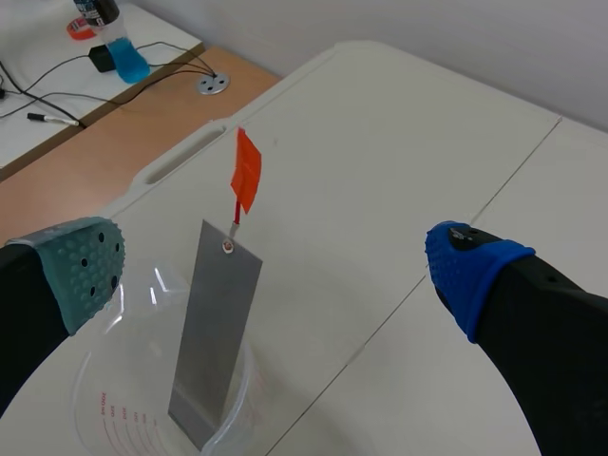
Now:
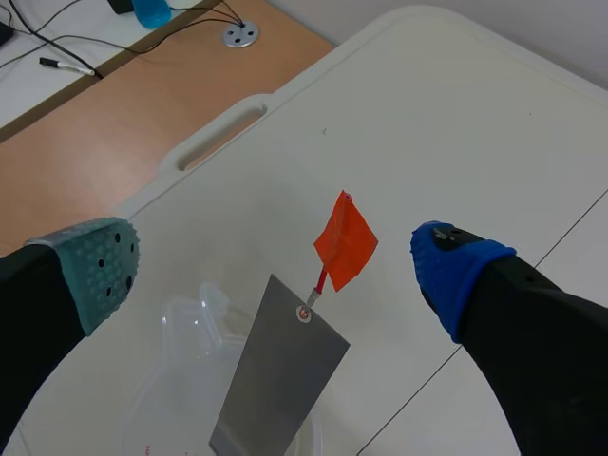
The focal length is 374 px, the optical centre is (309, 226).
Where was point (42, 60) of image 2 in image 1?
[29, 115]
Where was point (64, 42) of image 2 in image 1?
[51, 98]
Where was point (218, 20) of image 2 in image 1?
[192, 71]
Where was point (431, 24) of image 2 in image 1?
[366, 54]
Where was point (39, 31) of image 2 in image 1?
[28, 90]
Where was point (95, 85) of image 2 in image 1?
[79, 134]
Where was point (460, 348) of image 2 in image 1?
[396, 310]
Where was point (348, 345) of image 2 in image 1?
[261, 262]
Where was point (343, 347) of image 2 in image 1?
[258, 264]
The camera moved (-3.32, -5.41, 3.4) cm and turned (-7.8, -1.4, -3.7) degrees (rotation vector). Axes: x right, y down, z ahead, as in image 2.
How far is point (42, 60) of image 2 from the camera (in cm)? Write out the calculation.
In image 1: (29, 115)
Lens distortion: too large to triangulate
Depth: about 73.9 cm
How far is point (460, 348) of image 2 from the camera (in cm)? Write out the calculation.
In image 1: (396, 310)
Lens distortion: small
Corrected for the turn = (396, 310) rotated by (7.8, 1.4, 3.7) degrees = (400, 264)
Shift in y = 264 - 348 = -84 px
Pixels from centre = 264 - 226 = 38 px
Depth = (focal length * move down - pixels from centre * move ahead) / shift = (374 * (-5.41) - 38 * 3.4) / (-84) = (-2023.34 - 129.2) / (-84) = -2152.54 / (-84) = 25.6 cm
